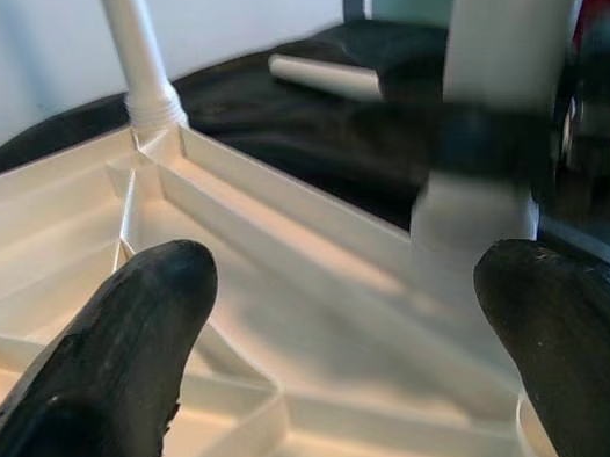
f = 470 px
[request] From where this photo was taken, how far away is the spot at [139, 86]? I need it in cm.
[reply] 40.3 cm.
[request] whether the spot at [205, 263] is farther from the viewer than the spot at [420, 384]
(yes/no)
[reply] No.
[request] how far is it the spot at [86, 326] to the spot at [205, 263]
I need it in cm.
[reply] 3.4 cm.
[request] What distance is the spot at [86, 326] from the camera at? I need it in cm.
[reply] 6.6 cm.
